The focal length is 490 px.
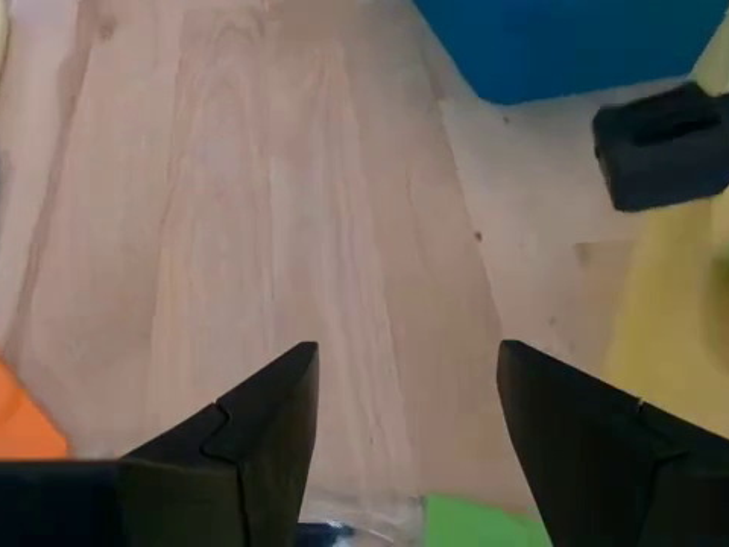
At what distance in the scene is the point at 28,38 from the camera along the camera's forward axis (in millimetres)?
263

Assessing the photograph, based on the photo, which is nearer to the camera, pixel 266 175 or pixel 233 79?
pixel 266 175

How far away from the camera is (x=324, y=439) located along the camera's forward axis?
17.6 cm

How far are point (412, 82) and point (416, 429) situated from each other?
0.193 meters

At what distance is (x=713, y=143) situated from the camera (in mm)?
136

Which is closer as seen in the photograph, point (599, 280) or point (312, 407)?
point (312, 407)

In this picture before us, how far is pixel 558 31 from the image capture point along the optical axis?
236 mm

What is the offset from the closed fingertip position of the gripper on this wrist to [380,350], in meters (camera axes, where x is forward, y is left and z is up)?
(0.087, 0.003, -0.012)

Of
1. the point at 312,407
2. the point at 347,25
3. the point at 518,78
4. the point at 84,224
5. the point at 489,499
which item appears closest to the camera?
the point at 312,407

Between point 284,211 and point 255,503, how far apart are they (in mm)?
173

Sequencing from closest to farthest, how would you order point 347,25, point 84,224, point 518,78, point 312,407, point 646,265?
point 312,407
point 84,224
point 646,265
point 518,78
point 347,25

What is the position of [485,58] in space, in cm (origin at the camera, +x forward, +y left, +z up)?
(26.0, -6.4, 11.4)

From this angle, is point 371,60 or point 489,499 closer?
point 489,499

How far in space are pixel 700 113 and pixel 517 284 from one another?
0.099 m

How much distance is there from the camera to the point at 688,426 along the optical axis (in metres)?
0.067

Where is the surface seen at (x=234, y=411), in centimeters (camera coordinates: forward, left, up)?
(7.1, 1.9, -2.0)

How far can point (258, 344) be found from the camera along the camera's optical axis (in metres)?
0.192

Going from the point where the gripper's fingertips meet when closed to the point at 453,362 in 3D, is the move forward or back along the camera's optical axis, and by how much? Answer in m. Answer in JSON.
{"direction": "forward", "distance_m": 0.088}

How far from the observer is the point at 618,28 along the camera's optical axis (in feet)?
0.812

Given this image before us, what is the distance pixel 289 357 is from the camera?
3.71 inches

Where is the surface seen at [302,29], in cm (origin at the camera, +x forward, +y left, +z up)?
(29.3, 3.7, 14.6)

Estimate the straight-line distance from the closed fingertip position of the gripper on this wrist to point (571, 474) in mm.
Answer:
42

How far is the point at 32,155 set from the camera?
22.4 centimetres

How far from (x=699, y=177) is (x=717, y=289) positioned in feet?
0.381

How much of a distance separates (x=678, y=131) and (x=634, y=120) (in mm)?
12

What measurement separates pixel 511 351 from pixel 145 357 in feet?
0.464

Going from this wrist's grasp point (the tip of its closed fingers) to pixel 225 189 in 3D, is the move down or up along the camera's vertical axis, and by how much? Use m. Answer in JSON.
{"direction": "up", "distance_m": 0.058}
